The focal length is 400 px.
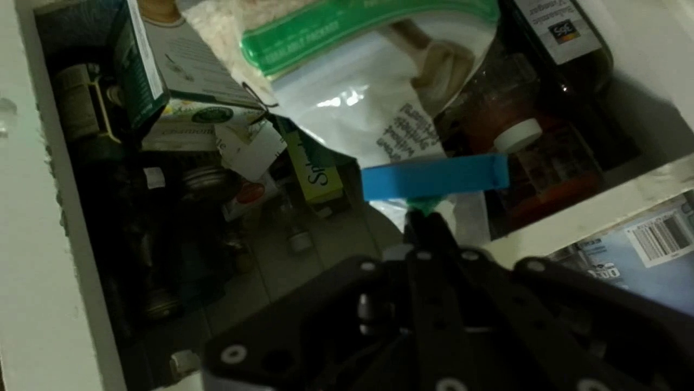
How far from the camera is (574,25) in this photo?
35.0cm

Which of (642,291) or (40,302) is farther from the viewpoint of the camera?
(642,291)

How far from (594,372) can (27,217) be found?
27.3 cm

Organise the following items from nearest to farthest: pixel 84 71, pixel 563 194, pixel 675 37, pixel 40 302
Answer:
pixel 40 302 < pixel 675 37 < pixel 84 71 < pixel 563 194

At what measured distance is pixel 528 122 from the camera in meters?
0.346

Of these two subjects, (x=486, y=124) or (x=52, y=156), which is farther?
(x=486, y=124)

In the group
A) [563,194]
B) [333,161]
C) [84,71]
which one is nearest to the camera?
[84,71]

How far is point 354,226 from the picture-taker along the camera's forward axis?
524 millimetres

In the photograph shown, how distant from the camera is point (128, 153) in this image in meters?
0.310

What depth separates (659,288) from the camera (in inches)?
11.70

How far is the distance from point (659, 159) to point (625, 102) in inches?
2.23

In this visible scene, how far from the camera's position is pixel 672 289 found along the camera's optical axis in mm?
293

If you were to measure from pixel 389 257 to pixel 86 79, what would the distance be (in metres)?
0.313

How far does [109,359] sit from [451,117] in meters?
0.391

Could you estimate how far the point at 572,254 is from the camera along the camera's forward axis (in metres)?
0.360

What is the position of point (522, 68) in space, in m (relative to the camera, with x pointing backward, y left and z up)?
(-0.350, -0.151, 0.113)

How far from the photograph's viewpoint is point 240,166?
14.25 inches

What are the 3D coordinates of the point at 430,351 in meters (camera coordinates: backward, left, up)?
(-0.077, -0.016, -0.030)

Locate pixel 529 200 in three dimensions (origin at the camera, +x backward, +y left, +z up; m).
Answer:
(-0.408, -0.184, -0.003)

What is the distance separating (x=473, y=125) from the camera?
0.462m

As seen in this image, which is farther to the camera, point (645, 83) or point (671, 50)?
point (645, 83)

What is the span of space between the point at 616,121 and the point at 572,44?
7.7 cm

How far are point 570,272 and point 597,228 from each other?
17.0cm
